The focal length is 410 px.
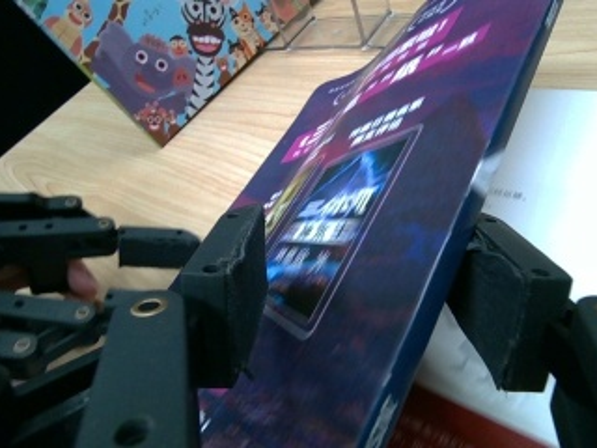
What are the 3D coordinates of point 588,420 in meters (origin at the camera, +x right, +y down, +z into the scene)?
(0.046, 0.031, 0.061)

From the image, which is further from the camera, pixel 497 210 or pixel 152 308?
pixel 497 210

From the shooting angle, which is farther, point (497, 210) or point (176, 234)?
point (176, 234)

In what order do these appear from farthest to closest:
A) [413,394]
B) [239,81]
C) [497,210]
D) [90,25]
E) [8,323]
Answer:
[239,81] → [90,25] → [8,323] → [497,210] → [413,394]

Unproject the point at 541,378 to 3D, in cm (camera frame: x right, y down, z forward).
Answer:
(4.7, 3.0, 7.5)

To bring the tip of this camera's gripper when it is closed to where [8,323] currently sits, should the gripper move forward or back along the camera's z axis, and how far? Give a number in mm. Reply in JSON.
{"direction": "forward", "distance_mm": 52}

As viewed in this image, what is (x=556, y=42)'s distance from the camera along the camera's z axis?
0.790 feet

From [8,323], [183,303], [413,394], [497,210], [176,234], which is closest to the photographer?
[183,303]

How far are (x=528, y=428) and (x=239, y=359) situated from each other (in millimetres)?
79

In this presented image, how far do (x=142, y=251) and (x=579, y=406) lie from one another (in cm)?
19.1

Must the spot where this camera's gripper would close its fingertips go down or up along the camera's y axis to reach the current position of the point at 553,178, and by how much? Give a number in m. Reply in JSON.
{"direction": "up", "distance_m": 0.025}

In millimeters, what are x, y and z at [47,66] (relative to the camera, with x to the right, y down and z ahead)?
(-558, -352, 933)

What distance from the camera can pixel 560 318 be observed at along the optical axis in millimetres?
71

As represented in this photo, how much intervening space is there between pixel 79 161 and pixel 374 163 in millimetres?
340

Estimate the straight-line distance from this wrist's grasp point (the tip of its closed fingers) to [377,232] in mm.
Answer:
16

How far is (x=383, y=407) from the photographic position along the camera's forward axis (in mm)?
69

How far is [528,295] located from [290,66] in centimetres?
31.4

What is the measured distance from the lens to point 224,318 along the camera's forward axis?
77 millimetres

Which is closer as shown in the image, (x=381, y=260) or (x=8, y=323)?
(x=381, y=260)

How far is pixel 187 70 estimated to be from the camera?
1.103 ft

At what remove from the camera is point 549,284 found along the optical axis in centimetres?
6.8

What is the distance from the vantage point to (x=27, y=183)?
394 millimetres

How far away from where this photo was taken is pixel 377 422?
0.07m

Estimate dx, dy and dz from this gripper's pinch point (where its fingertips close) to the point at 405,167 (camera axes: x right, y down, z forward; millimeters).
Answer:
(13, -24, -4)

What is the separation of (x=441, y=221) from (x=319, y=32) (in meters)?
0.32

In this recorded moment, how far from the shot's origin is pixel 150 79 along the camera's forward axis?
0.32 meters

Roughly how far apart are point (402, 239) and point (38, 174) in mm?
412
